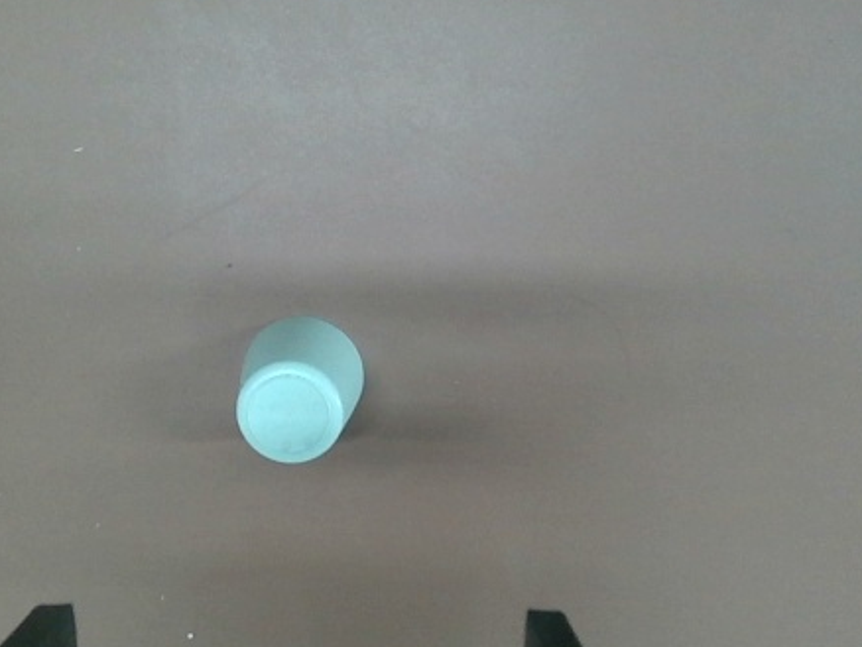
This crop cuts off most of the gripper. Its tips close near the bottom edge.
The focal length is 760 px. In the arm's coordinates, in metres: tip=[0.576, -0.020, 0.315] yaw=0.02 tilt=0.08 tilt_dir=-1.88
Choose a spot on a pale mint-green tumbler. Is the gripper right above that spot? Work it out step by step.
Pale mint-green tumbler: pixel (298, 390)
Where the gripper would land: (349, 357)
Offset right in the image ≈ -0.025 m
Offset up in the image ≈ -0.005 m
Image right, in the arm's axes = (cos(yaw), sin(yaw)) = (cos(0.02), sin(0.02)) = (1.000, 0.020)
Image up, in the arm's axes = (-sin(yaw), cos(yaw)) = (-0.020, 1.000)
Move = offset right × image right + offset up × image up = -0.025 × (1.000, 0.020) + (-0.005) × (-0.020, 1.000) = (-0.025, -0.005) m
New position = tip + move = (0.576, -0.020) + (-0.025, -0.005) = (0.551, -0.025) m
Length of the move = √((-0.025)² + (-0.005)²) = 0.025 m
Lined up (within 0.02 m)? 0.025 ≥ 0.02, so no
